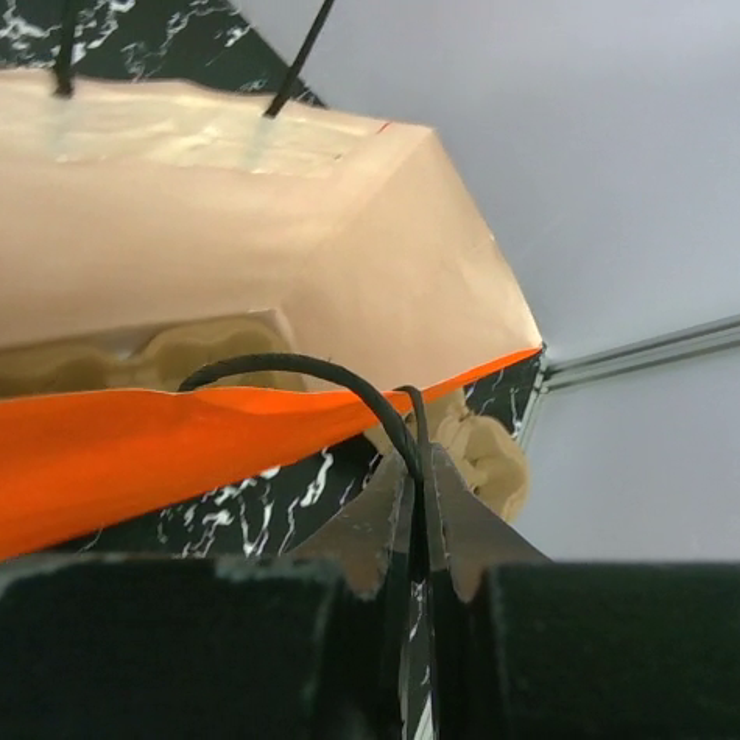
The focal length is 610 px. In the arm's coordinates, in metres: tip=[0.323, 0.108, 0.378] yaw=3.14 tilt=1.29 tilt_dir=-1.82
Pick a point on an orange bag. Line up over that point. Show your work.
Orange bag: at (343, 245)
Spot straight below the gripper: (78, 532)
Offset right in the image ≈ 0.072 m
Offset up in the image ≈ 0.154 m
Image right, in the arm's axes = (cos(yaw), sin(yaw)) = (cos(3.14), sin(3.14)) = (-1.000, 0.002)
Image up, in the arm's axes = (-sin(yaw), cos(yaw)) = (-0.002, -1.000)
Move = offset right · image right + offset up · image up = 0.072 · (-1.000, 0.002) + 0.154 · (-0.002, -1.000) = (-0.072, -0.154) m
Target = tip + move = (0.323, 0.108) + (-0.072, -0.154) = (0.251, -0.046) m
Length of the move = √((-0.072)² + (-0.154)²) = 0.170 m
Lined up before the move (within 0.02 m)? 0.170 ≥ 0.02, so no
